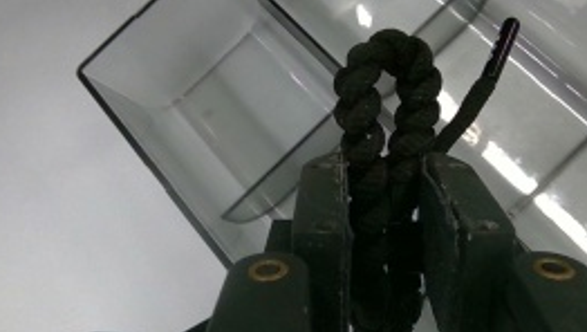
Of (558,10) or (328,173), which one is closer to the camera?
(328,173)

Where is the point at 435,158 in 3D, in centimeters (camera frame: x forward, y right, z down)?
(8.8, 2.6, -0.1)

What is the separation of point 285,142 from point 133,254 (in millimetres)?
73

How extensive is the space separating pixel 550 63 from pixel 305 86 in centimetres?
8.5

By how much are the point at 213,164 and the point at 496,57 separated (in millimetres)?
115

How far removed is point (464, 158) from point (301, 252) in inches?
4.08

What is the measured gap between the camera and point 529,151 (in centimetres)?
15.0

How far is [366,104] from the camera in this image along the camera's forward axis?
0.285 ft

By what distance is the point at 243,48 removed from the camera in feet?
0.63

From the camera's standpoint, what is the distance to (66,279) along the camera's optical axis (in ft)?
0.66

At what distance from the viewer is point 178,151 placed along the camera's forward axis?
193 mm

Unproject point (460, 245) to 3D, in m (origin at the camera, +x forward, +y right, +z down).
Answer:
(0.067, 0.024, 0.011)

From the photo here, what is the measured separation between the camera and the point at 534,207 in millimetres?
146

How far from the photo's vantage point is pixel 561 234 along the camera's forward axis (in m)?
0.14

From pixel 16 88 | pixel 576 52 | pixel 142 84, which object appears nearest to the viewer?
pixel 576 52

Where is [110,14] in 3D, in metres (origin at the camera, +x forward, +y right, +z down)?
(0.222, -0.077, -0.065)

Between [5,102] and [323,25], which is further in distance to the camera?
[5,102]

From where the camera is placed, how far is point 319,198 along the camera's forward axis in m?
0.08

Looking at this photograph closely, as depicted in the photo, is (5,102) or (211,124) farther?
(5,102)

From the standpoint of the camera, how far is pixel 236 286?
0.07m

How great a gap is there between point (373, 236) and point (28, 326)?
0.17 metres

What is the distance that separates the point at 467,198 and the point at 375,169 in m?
0.02

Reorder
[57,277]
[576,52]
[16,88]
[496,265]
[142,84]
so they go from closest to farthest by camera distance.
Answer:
[496,265], [576,52], [142,84], [57,277], [16,88]
